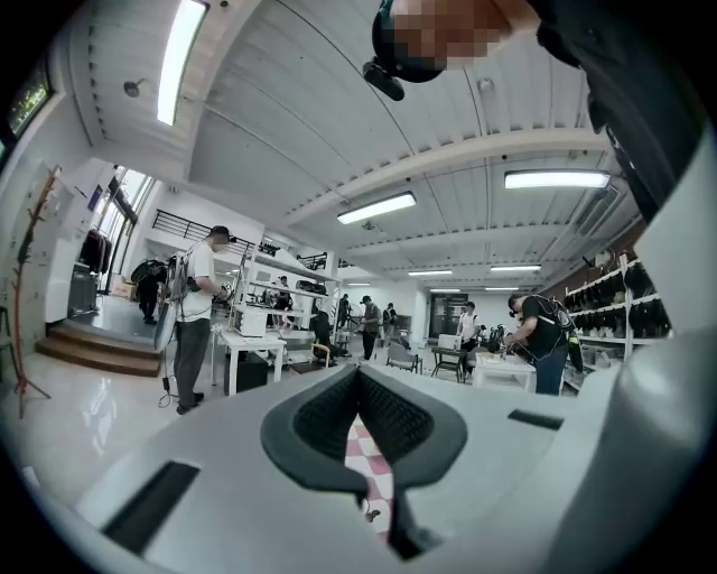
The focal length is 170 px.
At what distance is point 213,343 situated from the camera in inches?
66.27

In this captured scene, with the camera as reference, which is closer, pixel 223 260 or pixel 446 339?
pixel 446 339

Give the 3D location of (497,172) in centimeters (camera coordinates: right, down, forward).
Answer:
(167.8, -138.3, 145.3)

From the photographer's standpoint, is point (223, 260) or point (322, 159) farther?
point (223, 260)

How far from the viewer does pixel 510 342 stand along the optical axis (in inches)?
59.92

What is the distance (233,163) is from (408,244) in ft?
11.703

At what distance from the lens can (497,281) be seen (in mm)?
4202

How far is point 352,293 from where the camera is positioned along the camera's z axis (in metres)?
5.091

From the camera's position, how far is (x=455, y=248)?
11.771ft

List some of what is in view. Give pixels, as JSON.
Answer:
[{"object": "standing person", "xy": [197, 320]}]

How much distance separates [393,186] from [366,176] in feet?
1.429

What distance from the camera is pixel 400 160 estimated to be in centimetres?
167.4

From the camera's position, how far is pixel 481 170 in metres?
1.530

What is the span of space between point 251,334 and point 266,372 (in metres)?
0.481

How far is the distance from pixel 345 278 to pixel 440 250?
267.7 centimetres

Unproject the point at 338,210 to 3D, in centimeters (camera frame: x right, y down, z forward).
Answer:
(-34.9, -136.8, 285.2)

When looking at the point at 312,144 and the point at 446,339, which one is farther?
the point at 446,339

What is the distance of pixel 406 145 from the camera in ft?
4.819
